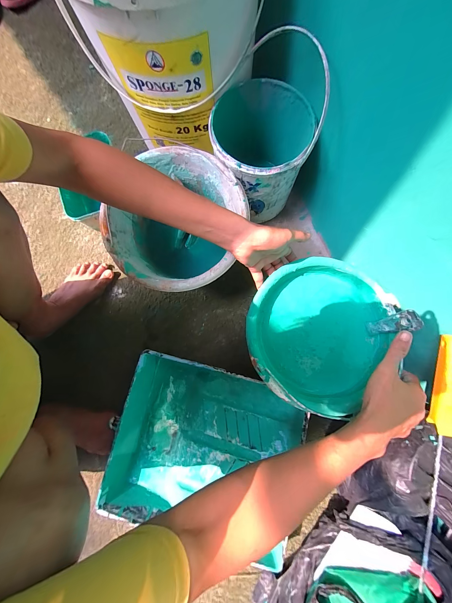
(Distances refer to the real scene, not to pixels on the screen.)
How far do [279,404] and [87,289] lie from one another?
489 millimetres

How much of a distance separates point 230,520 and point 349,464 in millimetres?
136

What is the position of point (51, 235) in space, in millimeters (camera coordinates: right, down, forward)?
(-448, -173, 579)

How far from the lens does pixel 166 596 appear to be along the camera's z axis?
181 mm

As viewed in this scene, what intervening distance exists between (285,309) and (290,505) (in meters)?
0.258

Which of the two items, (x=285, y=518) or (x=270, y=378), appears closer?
(x=285, y=518)

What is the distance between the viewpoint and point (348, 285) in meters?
0.394

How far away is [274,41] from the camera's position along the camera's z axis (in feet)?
1.022

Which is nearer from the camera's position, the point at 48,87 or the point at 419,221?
the point at 419,221

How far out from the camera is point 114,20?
268 mm

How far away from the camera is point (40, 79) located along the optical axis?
2.110 feet

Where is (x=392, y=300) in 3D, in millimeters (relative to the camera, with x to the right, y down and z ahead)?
(270, -3, 353)

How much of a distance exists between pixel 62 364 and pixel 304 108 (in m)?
0.755

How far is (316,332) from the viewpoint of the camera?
0.392m

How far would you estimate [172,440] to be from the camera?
48.1cm

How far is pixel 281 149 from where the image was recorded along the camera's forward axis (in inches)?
18.34

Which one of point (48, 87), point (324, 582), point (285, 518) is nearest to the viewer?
point (285, 518)

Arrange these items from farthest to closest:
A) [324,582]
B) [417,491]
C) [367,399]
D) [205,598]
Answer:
[205,598] > [324,582] > [417,491] > [367,399]

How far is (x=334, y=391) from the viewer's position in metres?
0.371

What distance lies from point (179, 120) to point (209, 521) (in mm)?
587

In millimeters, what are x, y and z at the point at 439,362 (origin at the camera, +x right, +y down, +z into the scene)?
(297, 83, 304)

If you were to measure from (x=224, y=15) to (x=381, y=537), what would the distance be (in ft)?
2.607
